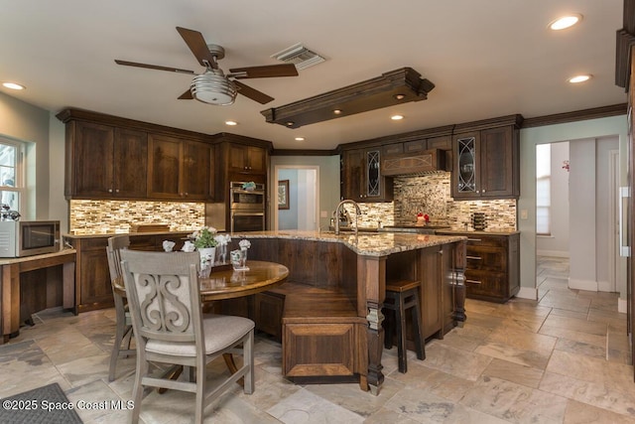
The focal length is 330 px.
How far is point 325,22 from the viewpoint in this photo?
2229 millimetres

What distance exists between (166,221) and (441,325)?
14.0 ft

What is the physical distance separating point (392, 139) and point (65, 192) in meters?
4.77

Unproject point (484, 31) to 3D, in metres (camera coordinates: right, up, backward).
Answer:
(1.18, 1.27, -2.35)

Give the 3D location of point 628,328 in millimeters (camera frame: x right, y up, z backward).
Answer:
(2726, -1017, -2914)

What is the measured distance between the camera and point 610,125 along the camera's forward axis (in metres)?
4.10

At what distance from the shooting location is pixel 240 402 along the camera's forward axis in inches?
82.0

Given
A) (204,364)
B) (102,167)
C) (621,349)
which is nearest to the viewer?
(204,364)

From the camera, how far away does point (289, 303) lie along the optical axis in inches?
101

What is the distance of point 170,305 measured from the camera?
172cm

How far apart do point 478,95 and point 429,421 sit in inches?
127

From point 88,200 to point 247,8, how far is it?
143 inches

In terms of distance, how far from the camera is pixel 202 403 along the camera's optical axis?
1747 millimetres

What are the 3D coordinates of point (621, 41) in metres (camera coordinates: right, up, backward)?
(2.17, 1.22, -2.37)

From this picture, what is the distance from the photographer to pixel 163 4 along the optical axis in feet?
6.67

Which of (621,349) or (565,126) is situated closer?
(621,349)

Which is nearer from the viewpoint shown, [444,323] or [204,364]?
[204,364]

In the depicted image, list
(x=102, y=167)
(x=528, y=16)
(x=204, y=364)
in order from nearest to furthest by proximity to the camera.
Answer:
1. (x=204, y=364)
2. (x=528, y=16)
3. (x=102, y=167)

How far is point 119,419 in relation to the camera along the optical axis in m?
1.92

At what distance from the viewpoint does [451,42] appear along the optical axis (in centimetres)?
249

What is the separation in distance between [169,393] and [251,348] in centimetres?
61

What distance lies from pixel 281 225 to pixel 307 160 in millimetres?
2381
